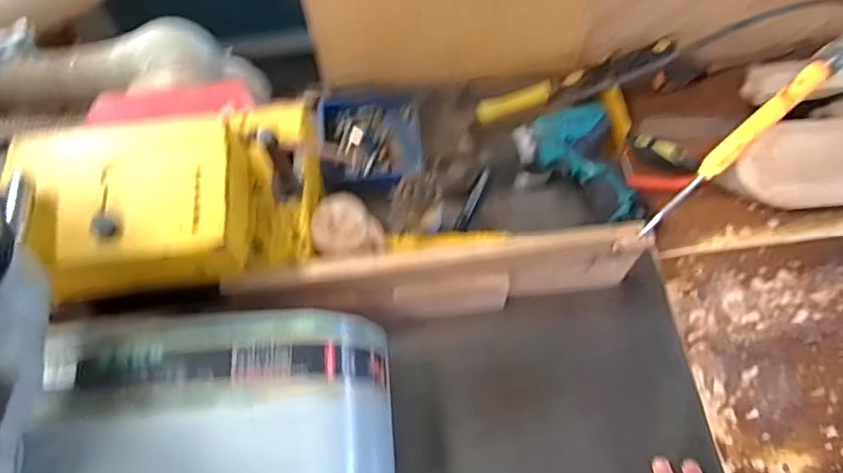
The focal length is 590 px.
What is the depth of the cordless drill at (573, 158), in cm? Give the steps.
Edges: (563, 108), (610, 222)
Real size ≈ 16.2 cm
Size in pixels = √((610 - 563)² + (222 - 108)²) = 123 px
Distance from the camera = focal length · real size / size in pixels = 590 · 16.2 / 123 = 77.7 cm
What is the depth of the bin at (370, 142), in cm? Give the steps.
Edges: (319, 133), (421, 133)
Real size ≈ 14.1 cm
Size in pixels = 421 - 319 = 102 px
Distance from the camera = focal length · real size / size in pixels = 590 · 14.1 / 102 = 81.6 cm
